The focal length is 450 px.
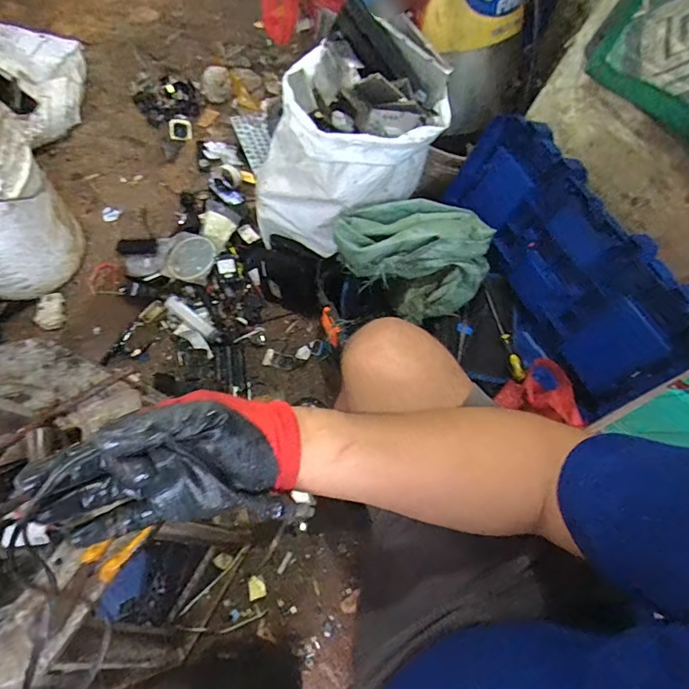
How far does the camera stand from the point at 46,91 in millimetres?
1124

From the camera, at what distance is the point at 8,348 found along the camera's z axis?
0.605 metres

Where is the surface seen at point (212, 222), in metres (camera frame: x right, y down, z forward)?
(-0.311, -0.288, 1.058)

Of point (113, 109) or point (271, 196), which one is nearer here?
point (271, 196)

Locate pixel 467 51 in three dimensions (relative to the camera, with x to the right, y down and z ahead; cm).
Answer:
(20.8, -49.4, 75.7)

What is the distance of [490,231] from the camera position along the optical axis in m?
0.702

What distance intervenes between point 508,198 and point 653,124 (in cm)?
21.8

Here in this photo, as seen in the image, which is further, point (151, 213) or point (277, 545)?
point (151, 213)

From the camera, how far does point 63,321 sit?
1.002 m

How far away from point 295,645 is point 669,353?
741 mm

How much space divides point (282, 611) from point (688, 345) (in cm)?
74.8

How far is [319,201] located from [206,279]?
0.377 meters

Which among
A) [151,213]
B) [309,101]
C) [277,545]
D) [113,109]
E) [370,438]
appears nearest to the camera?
[370,438]

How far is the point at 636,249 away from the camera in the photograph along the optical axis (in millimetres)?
588

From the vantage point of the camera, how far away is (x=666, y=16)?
54.4 cm

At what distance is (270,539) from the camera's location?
0.822 metres

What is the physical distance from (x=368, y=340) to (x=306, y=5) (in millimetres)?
849

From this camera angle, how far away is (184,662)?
28.70 inches

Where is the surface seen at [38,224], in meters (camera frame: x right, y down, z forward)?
(-0.601, -0.235, 0.879)

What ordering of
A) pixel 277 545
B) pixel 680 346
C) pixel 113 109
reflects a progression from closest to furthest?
pixel 680 346 → pixel 277 545 → pixel 113 109

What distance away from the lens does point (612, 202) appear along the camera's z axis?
657 mm

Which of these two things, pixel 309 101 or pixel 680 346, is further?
pixel 309 101

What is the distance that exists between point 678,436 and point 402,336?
65.3 cm
